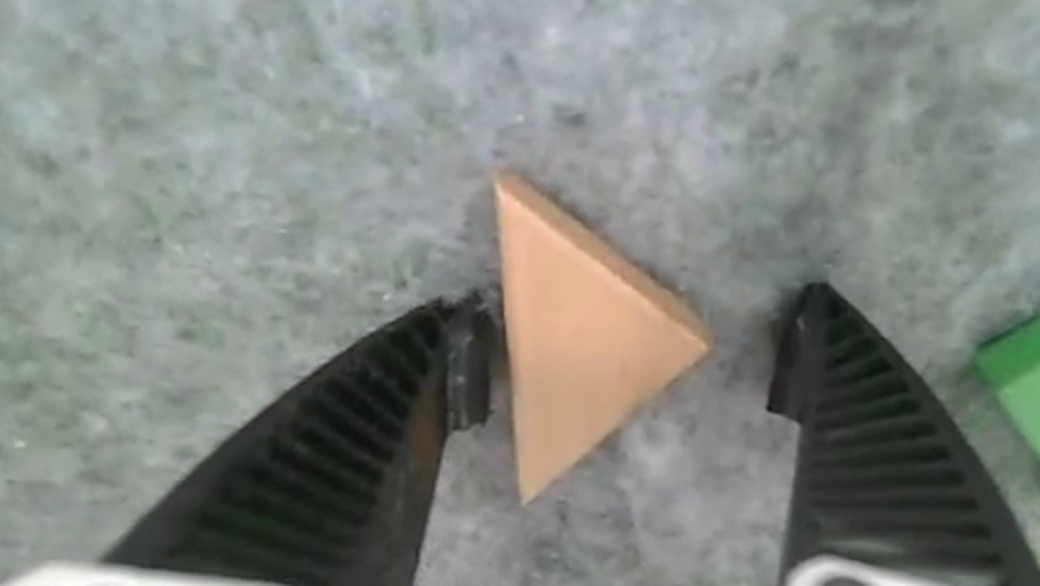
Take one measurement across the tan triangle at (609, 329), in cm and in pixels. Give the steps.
Physical size ≈ 2.5 cm
Opposite edges: (507, 338), (702, 322)
Size in the image = √((702 - 507)² + (338 - 322)²) = 196 px
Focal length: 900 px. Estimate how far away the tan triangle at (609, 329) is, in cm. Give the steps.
Depth = focal length · physical size / size in the image = 900 · 2.5 / 196 = 11.5 cm
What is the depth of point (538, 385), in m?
0.116
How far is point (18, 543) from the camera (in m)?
0.134
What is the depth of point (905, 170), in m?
0.110
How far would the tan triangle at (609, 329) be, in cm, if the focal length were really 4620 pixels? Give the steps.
Depth = focal length · physical size / size in the image = 4620 · 2.5 / 196 = 58.9 cm
